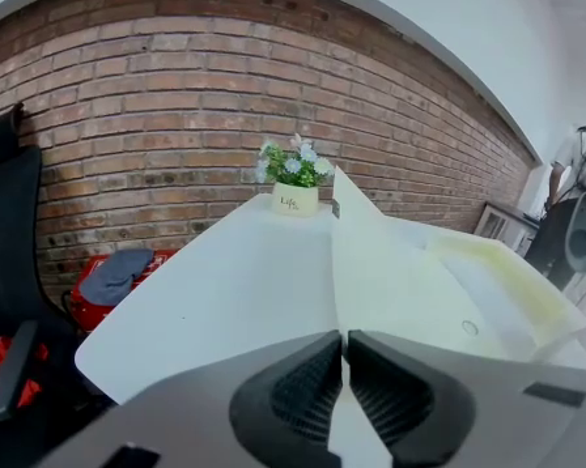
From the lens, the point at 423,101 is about 0.690 meters away.
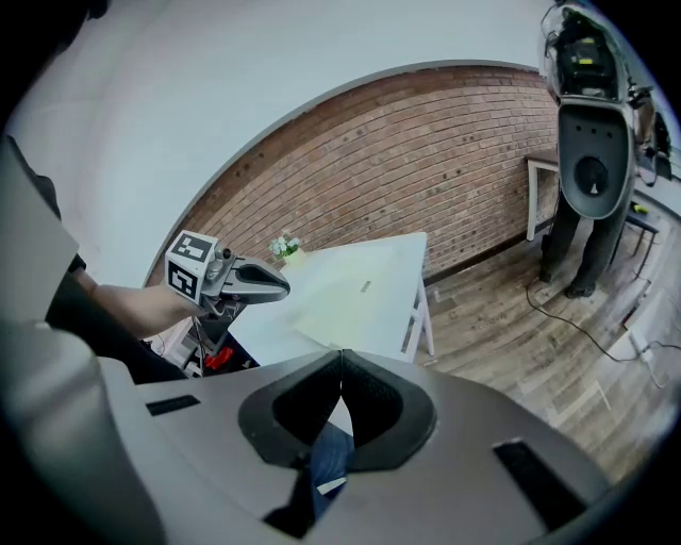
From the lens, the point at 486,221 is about 0.960 meters away.
